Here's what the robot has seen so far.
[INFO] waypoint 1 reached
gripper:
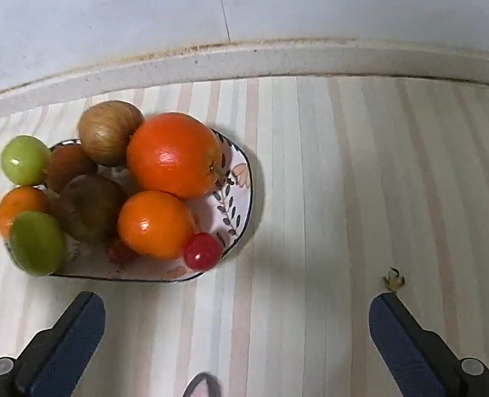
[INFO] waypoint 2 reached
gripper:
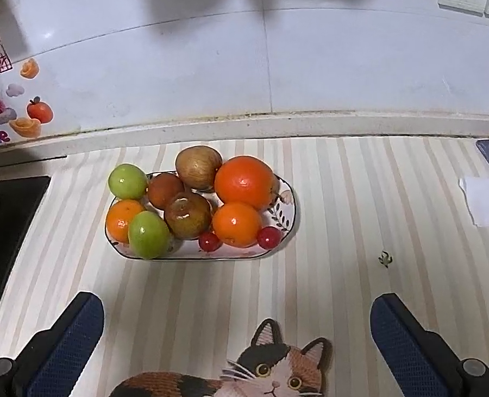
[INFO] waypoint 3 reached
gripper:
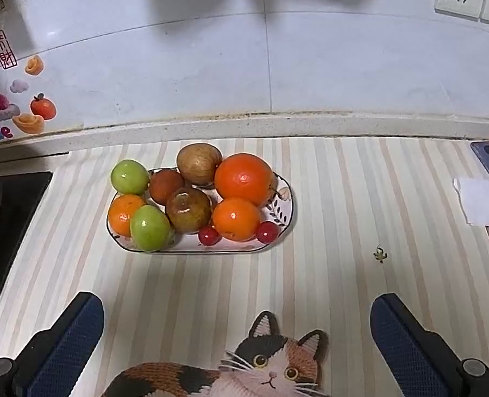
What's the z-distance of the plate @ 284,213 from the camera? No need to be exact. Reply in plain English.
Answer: Roughly 46 cm.
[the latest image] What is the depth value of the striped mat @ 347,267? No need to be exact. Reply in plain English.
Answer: That's 42 cm.
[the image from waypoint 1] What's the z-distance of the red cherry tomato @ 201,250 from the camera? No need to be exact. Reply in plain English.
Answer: Somewhere near 24 cm.
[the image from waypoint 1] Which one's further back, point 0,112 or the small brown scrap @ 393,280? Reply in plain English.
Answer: Looks like point 0,112.
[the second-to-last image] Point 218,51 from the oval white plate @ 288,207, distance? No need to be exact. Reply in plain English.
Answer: That's roughly 25 cm.
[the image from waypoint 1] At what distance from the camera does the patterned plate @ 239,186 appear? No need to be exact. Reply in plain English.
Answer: About 29 cm from the camera.
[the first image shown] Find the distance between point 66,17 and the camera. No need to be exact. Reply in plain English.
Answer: Maybe 31 cm.
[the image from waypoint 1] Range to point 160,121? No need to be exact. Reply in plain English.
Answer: 27 cm.
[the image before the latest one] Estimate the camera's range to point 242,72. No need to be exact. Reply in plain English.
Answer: Somewhere near 50 cm.
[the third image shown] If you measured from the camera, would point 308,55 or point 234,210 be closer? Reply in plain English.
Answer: Point 234,210, I think.
